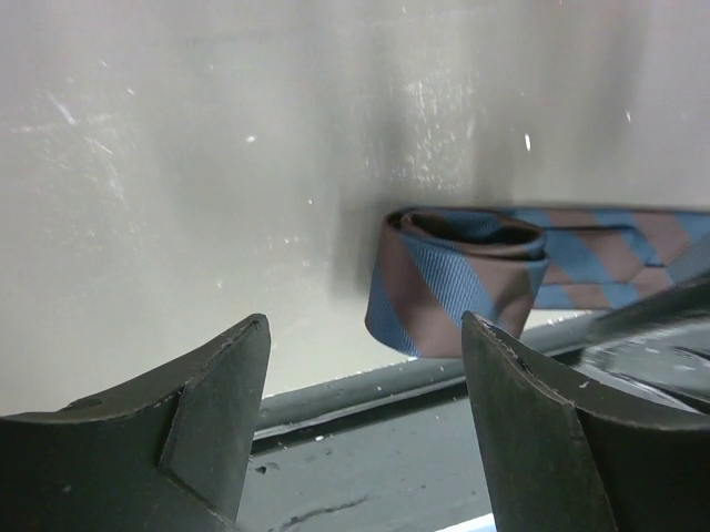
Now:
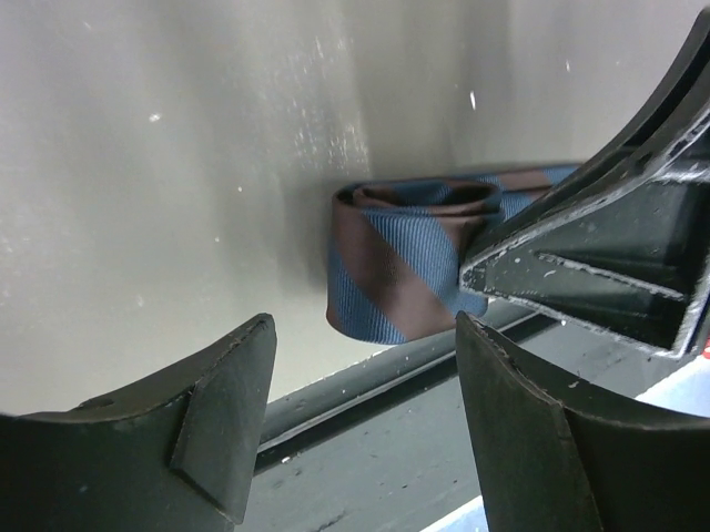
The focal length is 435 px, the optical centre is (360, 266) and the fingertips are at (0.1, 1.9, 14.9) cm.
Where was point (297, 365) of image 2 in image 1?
[339, 357]
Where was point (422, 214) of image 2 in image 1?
[454, 250]
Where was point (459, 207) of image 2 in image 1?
[496, 249]
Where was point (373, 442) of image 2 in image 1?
[399, 439]
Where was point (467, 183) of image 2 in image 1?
[516, 223]
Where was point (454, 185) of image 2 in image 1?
[503, 223]
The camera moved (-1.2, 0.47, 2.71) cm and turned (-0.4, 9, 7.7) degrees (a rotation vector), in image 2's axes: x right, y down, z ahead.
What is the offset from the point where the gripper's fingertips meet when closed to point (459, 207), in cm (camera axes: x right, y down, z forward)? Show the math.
Same point in image 1: (496, 249)
Lens distortion: small
Without the rotation = (496, 249) rotated by (0.4, -9, -7.7) degrees = (421, 234)
Parallax in x = 421 - 459 = -38 px
Pixels from centre = 421 - 360 = 61 px
Depth = (focal length * move right - pixels from centre * move ahead) / parallax = (435 * (-1.2) - 61 * 2.71) / (-38) = (-522 - 165.31) / (-38) = -687.31 / (-38) = 18.1 cm
Right of the camera = (x - centre x) * depth / focal length = (459 - 360) * 18.1 / 435 = 4.1 cm
Down from the camera = (y - centre y) * depth / focal length = (207 - 266) * 18.1 / 435 = -2.5 cm
From the fingertips = (right, down, depth) - fingertips = (4.1, -2.5, 18.1) - (0.1, 1.9, 14.9) = (4.0, -4.4, 3.2) cm
Would closing now pinch that exact spot? no
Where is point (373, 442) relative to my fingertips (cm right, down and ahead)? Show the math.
Same point in image 1: (399, 439)
Lens distortion: small
Without the rotation = (399, 439) rotated by (0.4, -9, -7.7) degrees = (353, 432)
Parallax in x = 353 - 373 = -20 px
Pixels from centre = 353 - 360 = -7 px
Depth = (focal length * move right - pixels from centre * move ahead) / parallax = (435 * (-1.2) - (-7) * 2.71) / (-20) = (-522 - (-18.97)) / (-20) = -503.03 / (-20) = 25.2 cm
Right of the camera = (x - centre x) * depth / focal length = (373 - 360) * 25.2 / 435 = 0.8 cm
Down from the camera = (y - centre y) * depth / focal length = (442 - 266) * 25.2 / 435 = 10.2 cm
From the fingertips = (right, down, depth) - fingertips = (0.8, 10.2, 25.2) - (0.1, 1.9, 14.9) = (0.7, 8.3, 10.3) cm
Would closing now pinch that exact spot? no
